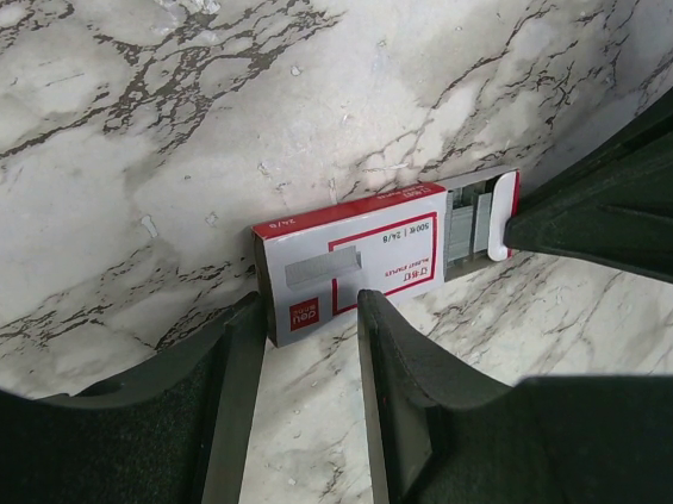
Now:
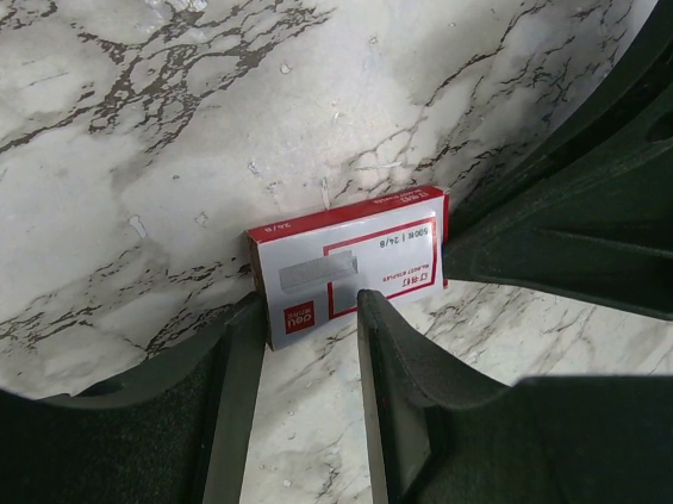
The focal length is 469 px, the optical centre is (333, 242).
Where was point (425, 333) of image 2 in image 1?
[428, 333]
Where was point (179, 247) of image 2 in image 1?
[189, 246]
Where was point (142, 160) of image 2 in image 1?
[154, 160]
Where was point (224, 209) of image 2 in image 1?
[234, 209]
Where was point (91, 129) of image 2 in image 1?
[105, 129]
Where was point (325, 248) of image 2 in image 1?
[330, 244]
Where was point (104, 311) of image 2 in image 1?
[115, 310]
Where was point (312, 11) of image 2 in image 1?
[323, 14]
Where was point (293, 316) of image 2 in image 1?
[298, 313]
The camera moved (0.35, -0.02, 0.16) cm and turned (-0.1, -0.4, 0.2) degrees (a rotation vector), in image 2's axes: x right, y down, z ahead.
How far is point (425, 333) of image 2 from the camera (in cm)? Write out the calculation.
Match in image 1: (428, 333)
Lens distortion: small
Without the rotation = (428, 333) rotated by (0.1, 0.4, -0.2) degrees = (432, 332)
Parallax in x = 432 - 425 = 7 px, too small to triangulate
Depth ≈ 19.6 cm
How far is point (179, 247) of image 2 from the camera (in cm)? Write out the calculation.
Match in image 1: (189, 246)
Lens distortion: small
Without the rotation = (189, 246) rotated by (0.1, 0.4, -0.2) degrees = (193, 246)
Parallax in x = 193 - 179 = 14 px
Pixels from centre = 193 - 333 = -140 px
Depth = (focal length · move right - pixels from centre · move ahead) / parallax = (469 · 0.35 - (-140) · 0.16) / 14 = (164.15 - (-22.4)) / 14 = 186.55 / 14 = 13.3 cm
